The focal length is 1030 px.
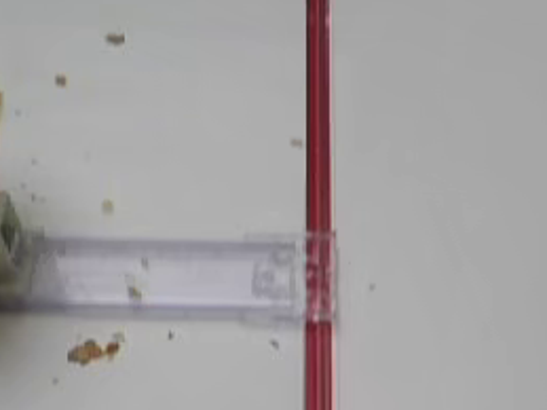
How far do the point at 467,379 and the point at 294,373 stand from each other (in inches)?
2.48

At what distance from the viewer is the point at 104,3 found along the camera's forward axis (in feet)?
1.620

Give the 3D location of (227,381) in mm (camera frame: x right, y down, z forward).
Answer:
(-17, 64, 370)

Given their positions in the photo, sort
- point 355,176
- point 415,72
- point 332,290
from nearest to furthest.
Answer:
point 332,290, point 355,176, point 415,72

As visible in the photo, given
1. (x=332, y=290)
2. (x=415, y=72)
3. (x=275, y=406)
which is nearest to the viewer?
(x=275, y=406)

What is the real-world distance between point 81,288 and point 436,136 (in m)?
0.164

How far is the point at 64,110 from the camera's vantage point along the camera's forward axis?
17.76 inches

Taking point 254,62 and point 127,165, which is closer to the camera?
point 127,165

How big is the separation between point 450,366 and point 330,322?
1.87 inches

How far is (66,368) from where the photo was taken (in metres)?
0.373

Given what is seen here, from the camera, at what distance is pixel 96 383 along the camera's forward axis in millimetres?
370

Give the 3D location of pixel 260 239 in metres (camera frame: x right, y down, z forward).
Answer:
(-0.005, 0.014, 0.409)

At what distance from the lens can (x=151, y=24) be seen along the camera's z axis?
0.485 m

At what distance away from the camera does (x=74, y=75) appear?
1.524ft

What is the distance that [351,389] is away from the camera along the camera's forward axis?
0.369 metres

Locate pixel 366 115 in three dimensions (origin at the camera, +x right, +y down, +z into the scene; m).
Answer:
(0.040, -0.039, 0.451)

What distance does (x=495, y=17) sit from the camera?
1.606ft

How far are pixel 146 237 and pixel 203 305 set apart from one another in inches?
1.56

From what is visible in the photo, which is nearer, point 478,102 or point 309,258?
point 309,258

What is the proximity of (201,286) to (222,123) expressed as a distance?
84 millimetres

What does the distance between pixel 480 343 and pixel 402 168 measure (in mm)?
88

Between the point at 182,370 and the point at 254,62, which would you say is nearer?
the point at 182,370

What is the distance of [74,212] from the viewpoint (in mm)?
417
